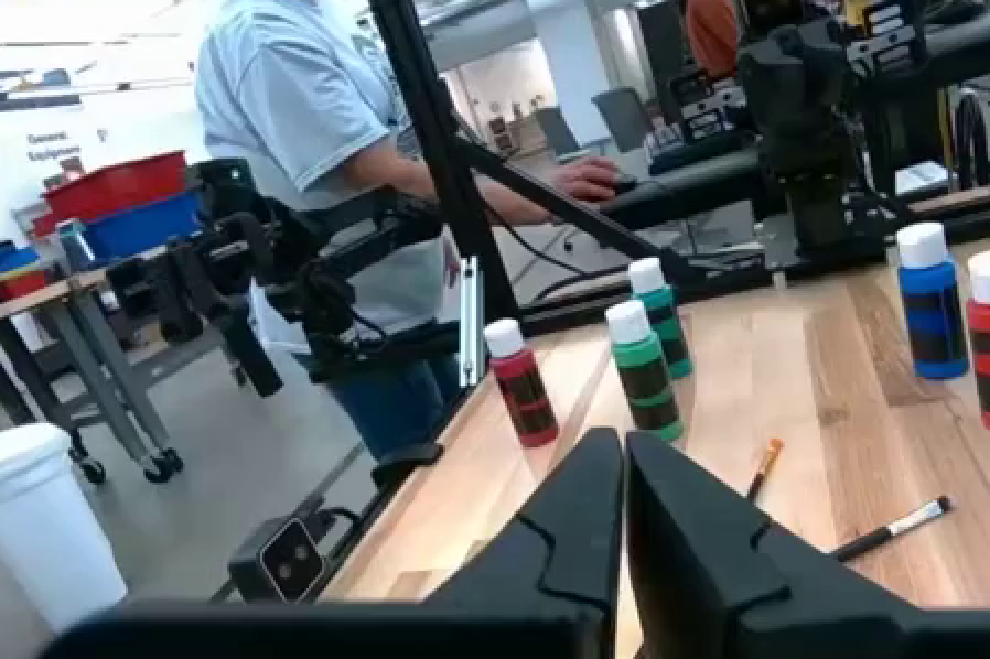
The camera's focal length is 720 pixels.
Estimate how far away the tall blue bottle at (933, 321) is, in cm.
46.8
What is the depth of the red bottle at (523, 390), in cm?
56.2
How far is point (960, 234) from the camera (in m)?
0.68
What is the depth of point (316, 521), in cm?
51.9
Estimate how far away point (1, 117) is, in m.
4.50
